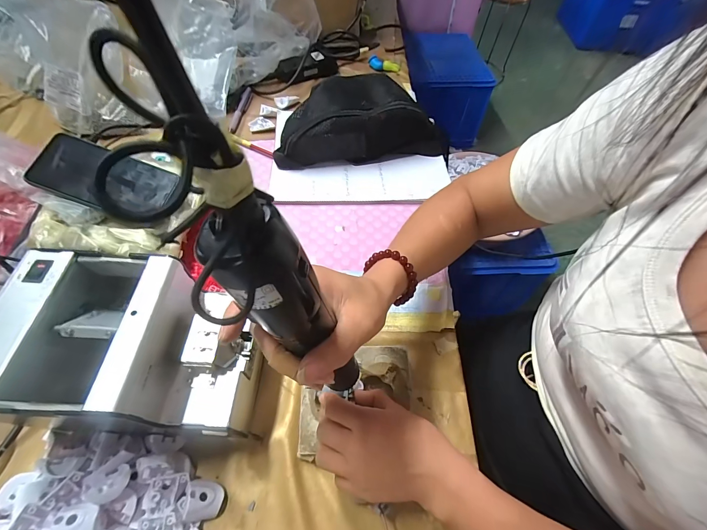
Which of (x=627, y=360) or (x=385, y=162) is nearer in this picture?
(x=627, y=360)

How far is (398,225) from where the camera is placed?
500mm

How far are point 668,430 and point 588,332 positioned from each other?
0.064 meters

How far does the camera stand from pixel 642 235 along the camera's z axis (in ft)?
0.686

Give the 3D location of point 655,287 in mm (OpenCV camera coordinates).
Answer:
(185, 14, 200)

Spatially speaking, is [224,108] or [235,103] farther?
[235,103]

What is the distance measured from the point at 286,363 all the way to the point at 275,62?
778 millimetres

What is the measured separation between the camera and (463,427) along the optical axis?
35.1 centimetres

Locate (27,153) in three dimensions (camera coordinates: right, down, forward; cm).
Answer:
(-46.7, -16.0, 47.4)

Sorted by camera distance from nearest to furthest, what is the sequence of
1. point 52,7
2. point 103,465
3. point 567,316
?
1. point 567,316
2. point 103,465
3. point 52,7

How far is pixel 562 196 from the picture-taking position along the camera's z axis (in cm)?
26.7

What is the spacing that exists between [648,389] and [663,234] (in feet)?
0.309

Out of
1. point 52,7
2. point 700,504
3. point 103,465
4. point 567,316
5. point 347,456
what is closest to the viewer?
point 700,504

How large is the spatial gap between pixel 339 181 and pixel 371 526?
45.2 cm

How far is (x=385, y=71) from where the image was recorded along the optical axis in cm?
76.1

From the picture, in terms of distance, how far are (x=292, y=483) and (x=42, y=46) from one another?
0.860m

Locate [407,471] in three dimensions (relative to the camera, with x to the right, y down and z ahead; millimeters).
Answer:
(42, 159, 254)

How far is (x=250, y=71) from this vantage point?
26.46 inches

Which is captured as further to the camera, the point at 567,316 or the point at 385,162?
the point at 385,162

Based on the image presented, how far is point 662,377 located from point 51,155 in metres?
0.648

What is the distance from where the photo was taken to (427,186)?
1.760 ft

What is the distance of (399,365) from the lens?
0.360 m

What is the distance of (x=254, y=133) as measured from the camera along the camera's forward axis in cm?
62.0
